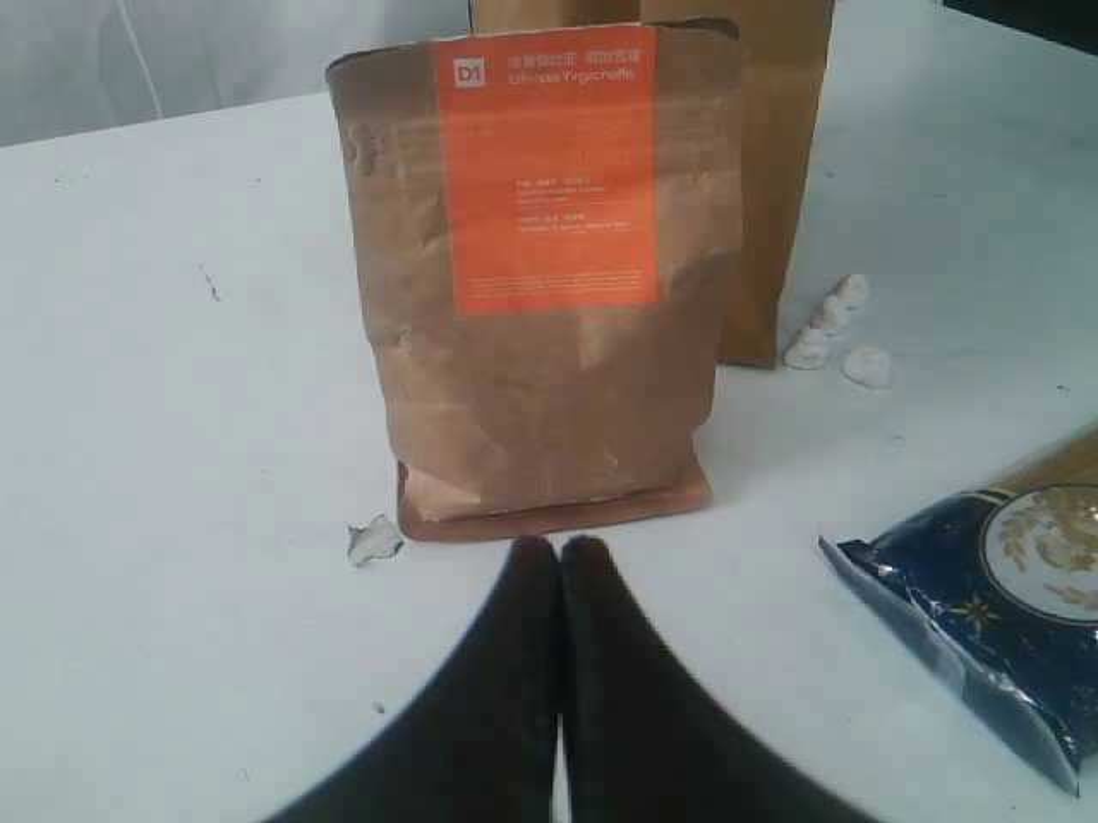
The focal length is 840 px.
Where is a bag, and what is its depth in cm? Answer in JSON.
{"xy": [542, 180], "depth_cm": 26.6}
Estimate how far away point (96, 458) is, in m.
0.36
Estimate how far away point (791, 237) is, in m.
0.39
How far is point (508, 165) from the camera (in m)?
0.26
